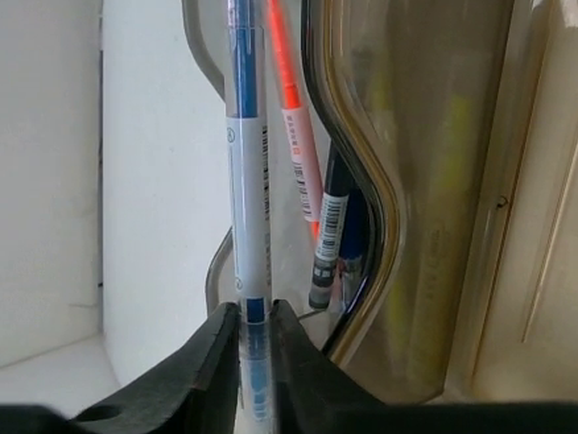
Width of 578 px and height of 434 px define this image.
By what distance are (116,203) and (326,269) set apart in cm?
42.5

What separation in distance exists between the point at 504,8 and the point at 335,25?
6.0 cm

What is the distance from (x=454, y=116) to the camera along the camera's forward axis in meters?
0.150

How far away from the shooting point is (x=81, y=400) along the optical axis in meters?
0.882

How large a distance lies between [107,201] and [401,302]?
1.704ft

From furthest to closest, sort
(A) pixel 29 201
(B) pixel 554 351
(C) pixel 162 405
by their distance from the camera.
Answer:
(A) pixel 29 201 > (B) pixel 554 351 > (C) pixel 162 405

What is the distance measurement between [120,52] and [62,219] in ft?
1.011

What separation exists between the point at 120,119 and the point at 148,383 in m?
0.444

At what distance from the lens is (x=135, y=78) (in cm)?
43.0

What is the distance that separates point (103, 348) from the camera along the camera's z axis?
94.9cm

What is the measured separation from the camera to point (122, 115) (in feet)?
1.592

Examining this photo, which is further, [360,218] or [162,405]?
[360,218]

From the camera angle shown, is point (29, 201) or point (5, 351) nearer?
point (29, 201)

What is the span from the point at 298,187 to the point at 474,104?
0.080 metres

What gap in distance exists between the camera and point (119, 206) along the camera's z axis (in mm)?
581

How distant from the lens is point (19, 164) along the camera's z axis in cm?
56.8

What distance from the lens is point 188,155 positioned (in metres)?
0.371

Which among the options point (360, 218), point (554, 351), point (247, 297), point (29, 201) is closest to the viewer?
point (247, 297)

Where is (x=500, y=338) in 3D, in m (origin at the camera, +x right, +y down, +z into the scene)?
(0.070, 0.040, 0.171)

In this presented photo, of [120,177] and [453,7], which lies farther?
[120,177]

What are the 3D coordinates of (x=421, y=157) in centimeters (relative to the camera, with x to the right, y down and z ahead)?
(3.8, -1.7, 15.1)

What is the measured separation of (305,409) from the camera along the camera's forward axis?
71 millimetres

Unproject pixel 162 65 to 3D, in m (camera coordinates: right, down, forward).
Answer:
(-0.089, -0.107, 0.370)
